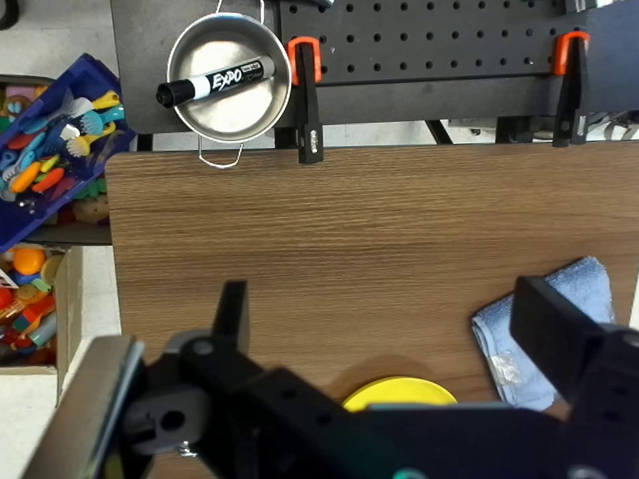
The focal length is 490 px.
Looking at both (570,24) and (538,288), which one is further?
(570,24)

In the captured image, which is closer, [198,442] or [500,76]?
[198,442]

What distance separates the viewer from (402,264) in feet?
1.837

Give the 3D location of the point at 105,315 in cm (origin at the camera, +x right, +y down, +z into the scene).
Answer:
(-53.5, 19.1, 119.9)

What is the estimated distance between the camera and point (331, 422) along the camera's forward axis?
0.083m

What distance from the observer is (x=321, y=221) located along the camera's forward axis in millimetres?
525

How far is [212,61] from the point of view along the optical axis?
450mm

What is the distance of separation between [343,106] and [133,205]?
23.1 centimetres

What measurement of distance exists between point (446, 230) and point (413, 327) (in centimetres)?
12.2

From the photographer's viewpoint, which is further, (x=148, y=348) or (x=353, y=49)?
(x=148, y=348)

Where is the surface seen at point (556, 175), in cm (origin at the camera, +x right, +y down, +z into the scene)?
(27.1, -7.3, 57.1)

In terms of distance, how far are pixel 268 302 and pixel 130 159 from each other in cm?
20.7

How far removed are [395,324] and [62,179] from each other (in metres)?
0.667

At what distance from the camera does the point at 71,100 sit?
2.718 feet

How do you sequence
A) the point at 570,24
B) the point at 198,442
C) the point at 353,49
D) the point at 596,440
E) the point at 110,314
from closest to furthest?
the point at 596,440 → the point at 198,442 → the point at 353,49 → the point at 570,24 → the point at 110,314

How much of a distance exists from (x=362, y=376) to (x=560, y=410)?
251 mm

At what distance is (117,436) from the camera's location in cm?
8.7

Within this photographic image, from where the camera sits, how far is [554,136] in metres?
0.512

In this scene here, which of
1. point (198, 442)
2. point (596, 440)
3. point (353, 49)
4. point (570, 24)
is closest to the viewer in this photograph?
point (596, 440)

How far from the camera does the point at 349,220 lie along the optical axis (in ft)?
1.745

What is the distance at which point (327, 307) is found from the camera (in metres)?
0.554

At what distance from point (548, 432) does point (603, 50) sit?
1.829 feet

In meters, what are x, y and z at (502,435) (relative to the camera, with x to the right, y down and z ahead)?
(0.033, 0.035, 0.089)
